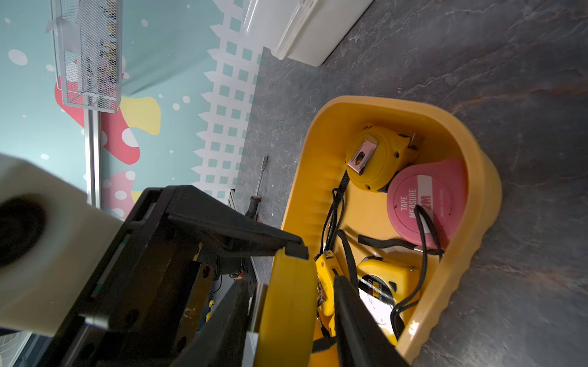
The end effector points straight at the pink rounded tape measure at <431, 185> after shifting ten centimetres to the right and two centimetres up.
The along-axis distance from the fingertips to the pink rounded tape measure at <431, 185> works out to seven centimetres.
